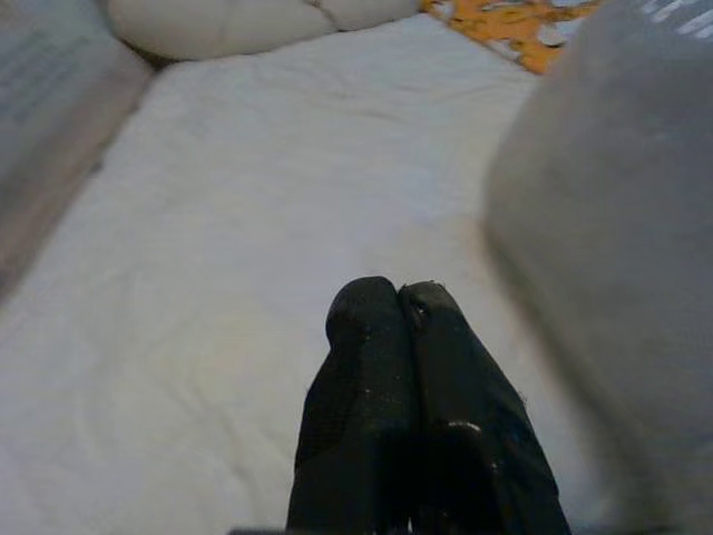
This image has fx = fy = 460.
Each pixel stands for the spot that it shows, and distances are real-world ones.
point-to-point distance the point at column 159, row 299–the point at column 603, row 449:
40cm
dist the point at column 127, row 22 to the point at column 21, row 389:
93cm
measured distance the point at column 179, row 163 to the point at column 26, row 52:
30cm
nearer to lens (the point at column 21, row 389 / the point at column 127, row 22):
the point at column 21, row 389
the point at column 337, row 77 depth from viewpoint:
88cm
